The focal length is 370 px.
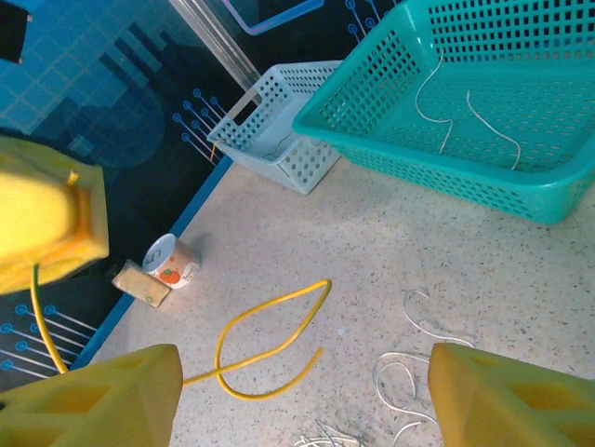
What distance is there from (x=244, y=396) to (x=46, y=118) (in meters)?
0.58

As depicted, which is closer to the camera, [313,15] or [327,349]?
[327,349]

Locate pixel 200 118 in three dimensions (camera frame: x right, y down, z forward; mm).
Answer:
(-219, -241, 808)

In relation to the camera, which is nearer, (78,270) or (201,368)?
(78,270)

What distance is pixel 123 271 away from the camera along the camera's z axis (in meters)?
0.57

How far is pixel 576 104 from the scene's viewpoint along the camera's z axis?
0.37 metres

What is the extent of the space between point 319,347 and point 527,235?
22.8 cm

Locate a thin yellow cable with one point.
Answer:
(270, 345)

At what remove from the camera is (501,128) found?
0.41 meters

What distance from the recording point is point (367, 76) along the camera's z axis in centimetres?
51.2

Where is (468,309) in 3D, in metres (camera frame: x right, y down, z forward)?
(0.149, 0.072, 0.319)

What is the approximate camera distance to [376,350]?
34.6 cm

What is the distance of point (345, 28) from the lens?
61.9 cm

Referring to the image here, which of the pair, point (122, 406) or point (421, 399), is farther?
point (421, 399)

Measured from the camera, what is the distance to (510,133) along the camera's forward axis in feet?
1.30

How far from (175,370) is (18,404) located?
0.03 metres

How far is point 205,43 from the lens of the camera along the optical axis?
788 mm

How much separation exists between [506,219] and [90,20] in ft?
2.43
